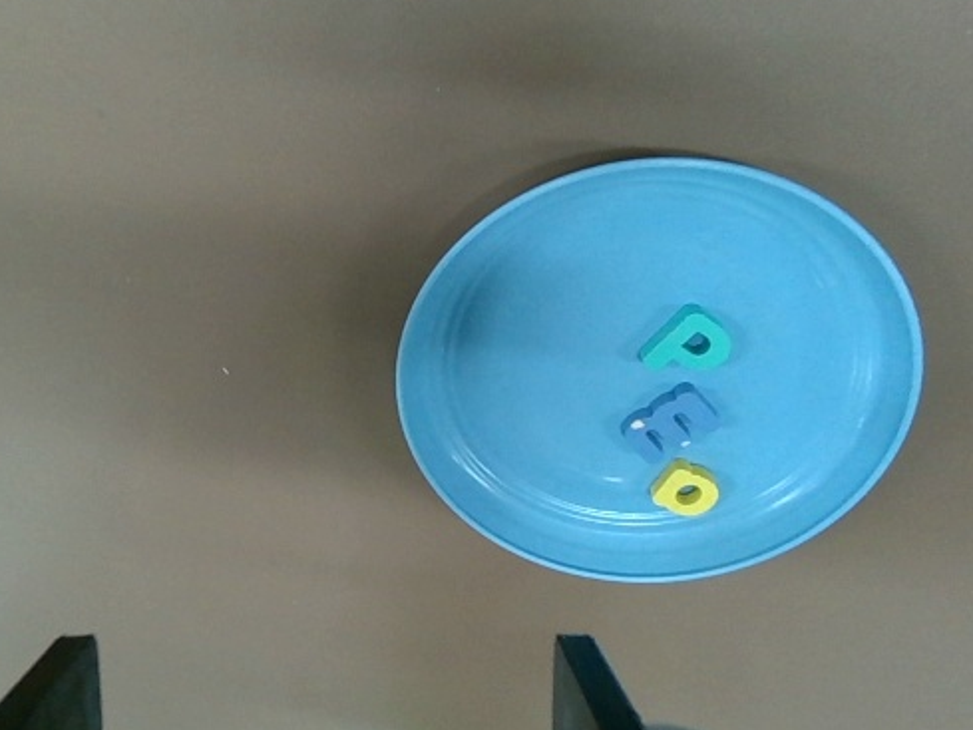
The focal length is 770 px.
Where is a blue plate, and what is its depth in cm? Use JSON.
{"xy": [532, 374], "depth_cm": 33.0}
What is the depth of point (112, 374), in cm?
38.0
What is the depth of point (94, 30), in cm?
29.5
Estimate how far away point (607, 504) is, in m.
0.354
